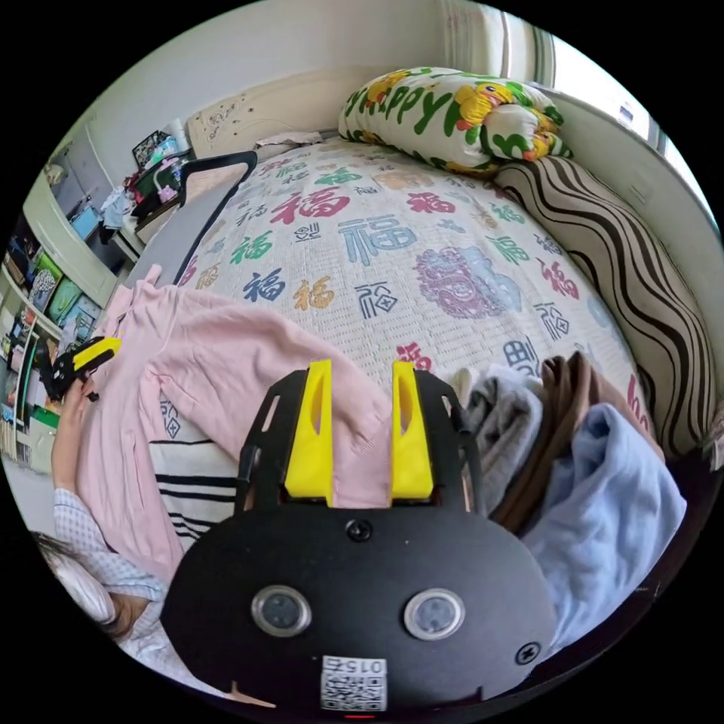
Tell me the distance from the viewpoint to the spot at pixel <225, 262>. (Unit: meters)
From where the picture was taken, the spot at pixel <225, 262> is about 0.428 meters away.
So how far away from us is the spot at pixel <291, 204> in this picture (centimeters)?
The distance between the lens and the spot at pixel <291, 204> is 50.8 centimeters.
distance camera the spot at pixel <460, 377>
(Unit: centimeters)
The distance from the camera to the spot at pixel <460, 377> is 21.4 centimeters.
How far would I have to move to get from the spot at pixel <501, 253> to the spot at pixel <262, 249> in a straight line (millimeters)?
The distance from the spot at pixel <501, 253> to the spot at pixel <262, 249> is 553 millimeters.
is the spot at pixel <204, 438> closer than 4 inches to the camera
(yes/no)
No
